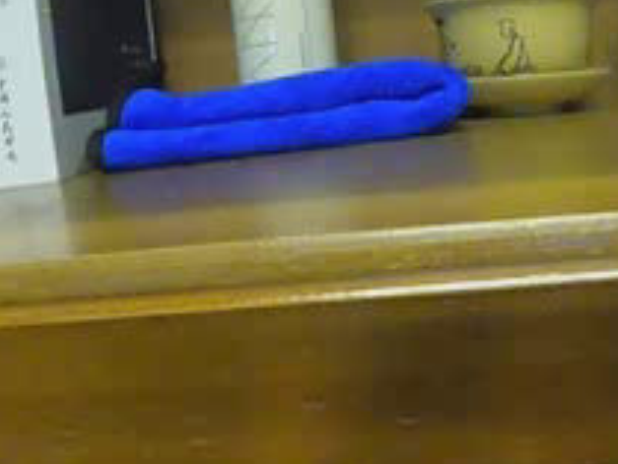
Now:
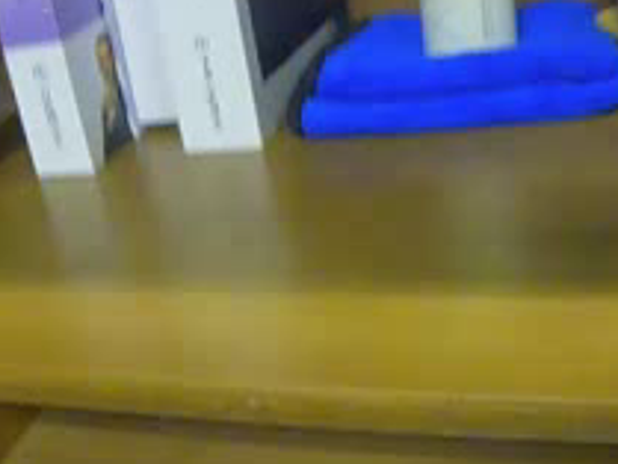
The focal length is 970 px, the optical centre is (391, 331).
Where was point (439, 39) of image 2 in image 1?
[255, 79]
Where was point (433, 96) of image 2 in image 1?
[245, 119]
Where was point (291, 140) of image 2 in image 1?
[91, 175]
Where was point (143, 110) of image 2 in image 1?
out of view
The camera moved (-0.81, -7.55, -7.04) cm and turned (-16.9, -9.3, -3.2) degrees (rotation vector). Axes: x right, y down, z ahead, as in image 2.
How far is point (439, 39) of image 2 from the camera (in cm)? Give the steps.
Match in image 1: (255, 79)
Lens distortion: too large to triangulate
Depth ~ 41.0 cm
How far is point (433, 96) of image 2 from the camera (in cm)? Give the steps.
Match in image 1: (245, 119)
Lens distortion: too large to triangulate
Depth ~ 36.7 cm
